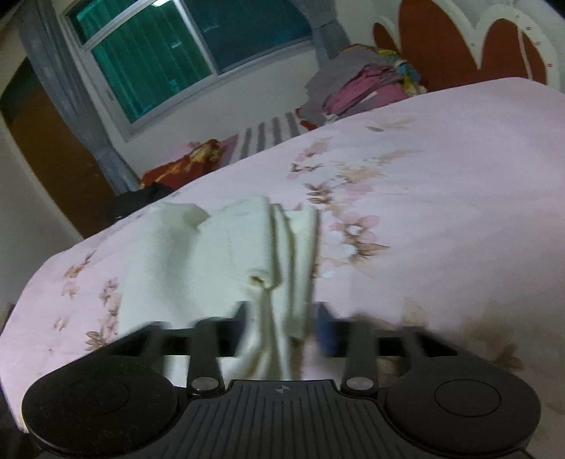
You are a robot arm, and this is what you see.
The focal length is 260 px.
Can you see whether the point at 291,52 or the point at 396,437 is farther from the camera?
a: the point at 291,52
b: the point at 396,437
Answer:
a
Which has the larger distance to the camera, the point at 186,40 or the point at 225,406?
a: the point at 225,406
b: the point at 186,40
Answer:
b
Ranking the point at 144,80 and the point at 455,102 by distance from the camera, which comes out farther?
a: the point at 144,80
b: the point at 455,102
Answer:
a
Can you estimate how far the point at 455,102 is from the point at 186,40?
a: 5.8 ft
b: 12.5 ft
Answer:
a
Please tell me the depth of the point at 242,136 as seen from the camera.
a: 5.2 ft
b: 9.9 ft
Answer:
a
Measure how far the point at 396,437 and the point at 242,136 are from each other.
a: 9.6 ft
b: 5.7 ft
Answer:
b
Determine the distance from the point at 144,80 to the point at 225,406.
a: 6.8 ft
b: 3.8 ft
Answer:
a
